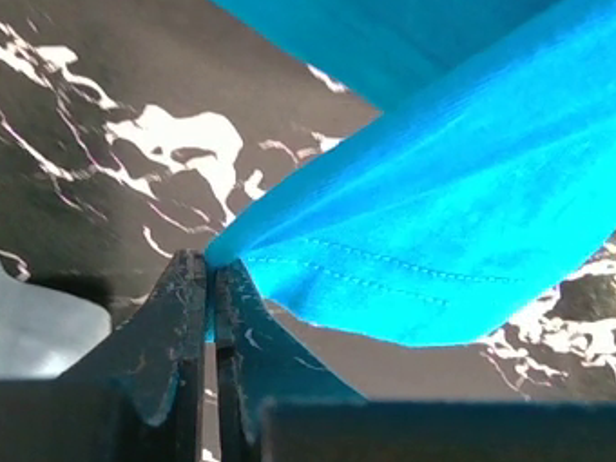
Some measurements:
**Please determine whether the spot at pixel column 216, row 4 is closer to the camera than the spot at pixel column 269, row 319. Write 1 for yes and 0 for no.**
0

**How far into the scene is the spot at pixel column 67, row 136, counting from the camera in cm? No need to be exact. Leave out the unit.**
21

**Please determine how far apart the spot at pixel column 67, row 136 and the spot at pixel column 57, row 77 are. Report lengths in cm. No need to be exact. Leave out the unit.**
2

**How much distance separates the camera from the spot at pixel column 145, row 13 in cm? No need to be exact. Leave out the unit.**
18

